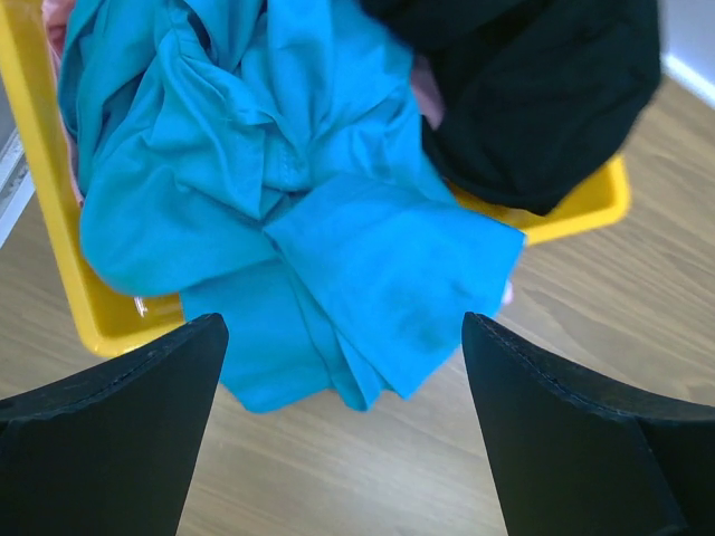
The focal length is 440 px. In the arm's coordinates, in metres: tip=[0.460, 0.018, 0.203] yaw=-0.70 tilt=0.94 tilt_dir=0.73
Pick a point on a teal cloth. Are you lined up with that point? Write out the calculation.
Teal cloth: pixel (259, 183)
Where the gripper would land if lowered straight down: (319, 309)
Gap right in the picture: about -0.031 m
Gap up in the picture: about 0.065 m
Picture right, in the arm's axes = (cos(yaw), sin(yaw)) = (cos(-0.70), sin(-0.70)) = (0.765, -0.644)
Picture up, in the arm's axes = (-sin(yaw), cos(yaw)) = (0.644, 0.765)
Move = gap right * picture right + gap up * picture up = -0.031 * (0.765, -0.644) + 0.065 * (0.644, 0.765) = (0.018, 0.070) m
Goal = tip + move = (0.460, 0.018) + (0.018, 0.070) = (0.478, 0.088) m
Distance to move = sqrt(0.018^2 + 0.070^2) = 0.072 m
Lined up (within 0.02 m)? 0.072 >= 0.02, so no
